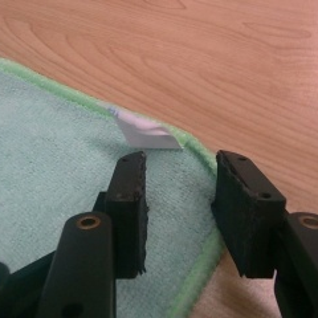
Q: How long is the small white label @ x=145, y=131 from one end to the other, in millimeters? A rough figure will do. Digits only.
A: 28
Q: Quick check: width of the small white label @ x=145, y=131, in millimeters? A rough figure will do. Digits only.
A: 11
